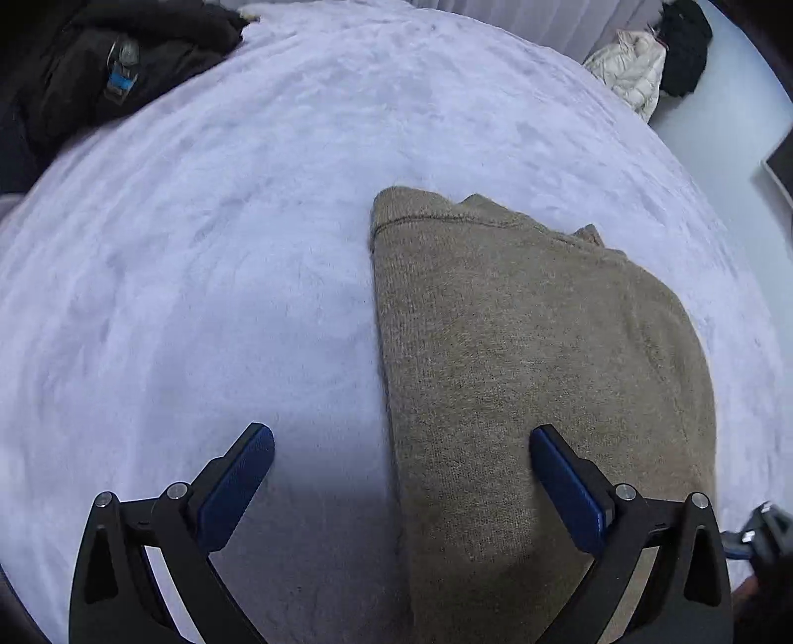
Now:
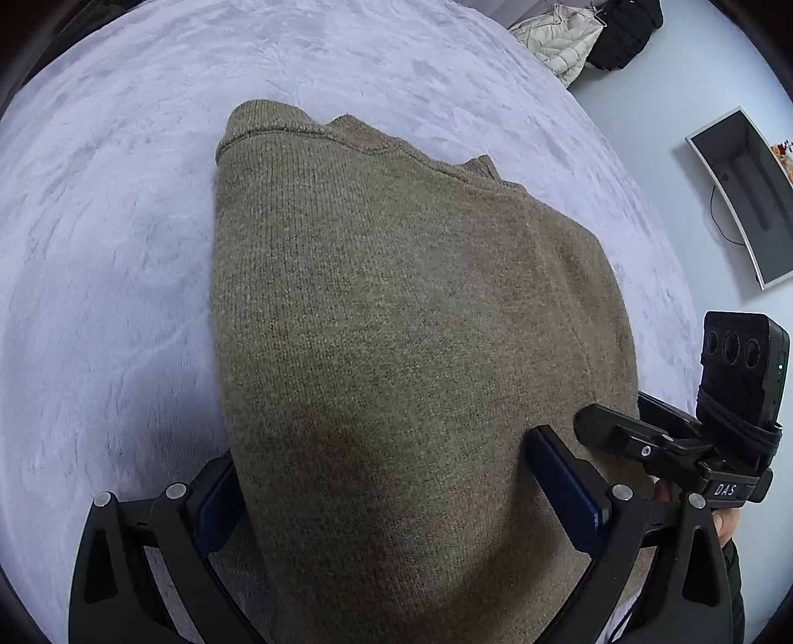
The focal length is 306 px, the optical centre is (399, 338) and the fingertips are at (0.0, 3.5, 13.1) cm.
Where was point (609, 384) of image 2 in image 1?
[697, 423]
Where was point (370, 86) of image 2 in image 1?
[488, 156]
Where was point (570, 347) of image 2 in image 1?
[662, 393]
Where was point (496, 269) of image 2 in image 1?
[606, 326]
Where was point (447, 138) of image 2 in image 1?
[558, 206]
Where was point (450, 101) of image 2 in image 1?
[555, 165]
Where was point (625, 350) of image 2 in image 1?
[707, 396]
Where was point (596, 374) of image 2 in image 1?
[686, 414]
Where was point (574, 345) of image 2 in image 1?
[665, 391]
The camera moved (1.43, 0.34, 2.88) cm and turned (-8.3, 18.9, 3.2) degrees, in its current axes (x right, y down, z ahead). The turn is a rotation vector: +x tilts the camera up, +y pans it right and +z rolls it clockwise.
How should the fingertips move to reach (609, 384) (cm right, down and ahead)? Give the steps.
In image 1: (697, 423)
Lens distortion: too large to triangulate
Depth ~ 12.9 cm
Right of the camera ~ 10.8 cm
Down from the camera ~ 2.3 cm
Offset = (right, down, depth) - fingertips = (10.8, 2.3, 12.9) - (0.0, 3.5, 13.1) = (10.8, -1.2, -0.2) cm
Between the fingers? no
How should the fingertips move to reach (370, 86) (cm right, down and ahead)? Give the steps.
In image 1: (488, 156)
Lens distortion: too large to triangulate
Depth ~ 15.4 cm
Right of the camera ~ -1.9 cm
Down from the camera ~ -17.0 cm
Offset = (right, down, depth) - fingertips = (-1.9, -17.0, 15.4) - (0.0, 3.5, 13.1) = (-1.9, -20.5, 2.3) cm
Between the fingers? no
